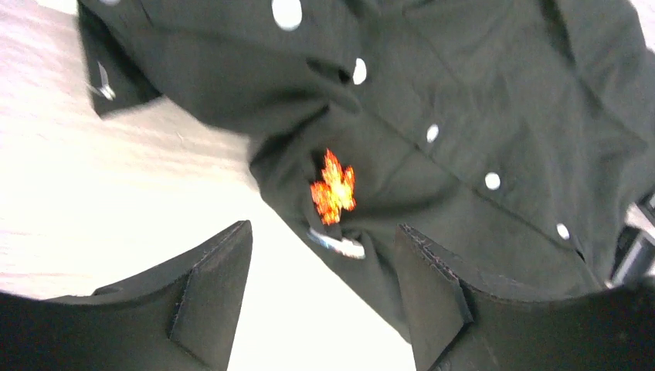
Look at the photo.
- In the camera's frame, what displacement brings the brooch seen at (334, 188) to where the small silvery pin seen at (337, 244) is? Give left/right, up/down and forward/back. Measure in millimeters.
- right by 2 mm; down by 37 mm; back by 4 mm
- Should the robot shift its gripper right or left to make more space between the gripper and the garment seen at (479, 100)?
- left
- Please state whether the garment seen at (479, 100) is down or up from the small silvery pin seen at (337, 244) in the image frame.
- up
